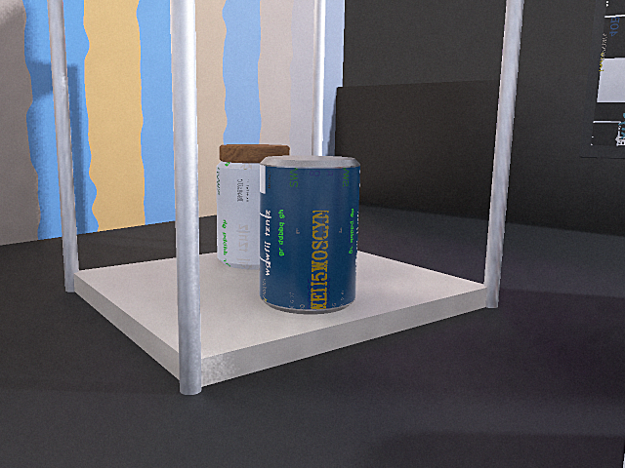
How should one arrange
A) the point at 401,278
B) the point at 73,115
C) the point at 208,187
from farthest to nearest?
the point at 208,187 → the point at 73,115 → the point at 401,278

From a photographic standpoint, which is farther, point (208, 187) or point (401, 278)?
point (208, 187)

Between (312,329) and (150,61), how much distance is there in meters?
0.59

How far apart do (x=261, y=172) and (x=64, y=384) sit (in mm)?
191

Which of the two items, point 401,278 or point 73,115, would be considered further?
point 73,115

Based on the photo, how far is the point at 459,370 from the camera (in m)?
0.36

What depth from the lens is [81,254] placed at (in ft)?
2.13

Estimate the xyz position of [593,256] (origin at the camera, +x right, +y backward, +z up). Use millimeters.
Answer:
(336, -700, -28)

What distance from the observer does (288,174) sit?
388 mm

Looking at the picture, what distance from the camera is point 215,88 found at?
92.3 cm

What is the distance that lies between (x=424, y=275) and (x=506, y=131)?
0.476 feet

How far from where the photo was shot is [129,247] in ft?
2.28

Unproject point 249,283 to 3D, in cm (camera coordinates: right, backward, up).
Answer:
(-5.4, -48.5, -4.2)

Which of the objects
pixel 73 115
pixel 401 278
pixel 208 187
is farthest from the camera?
pixel 208 187

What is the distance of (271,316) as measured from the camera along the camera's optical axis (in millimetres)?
402

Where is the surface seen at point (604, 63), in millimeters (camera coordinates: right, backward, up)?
(265, -533, 155)

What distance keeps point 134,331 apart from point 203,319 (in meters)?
0.05

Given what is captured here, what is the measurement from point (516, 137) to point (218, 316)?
71.9 cm

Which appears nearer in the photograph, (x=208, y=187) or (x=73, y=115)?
(x=73, y=115)

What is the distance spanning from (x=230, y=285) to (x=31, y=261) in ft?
0.91

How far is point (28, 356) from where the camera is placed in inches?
14.30

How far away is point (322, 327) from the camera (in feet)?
1.26

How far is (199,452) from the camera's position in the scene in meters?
0.26
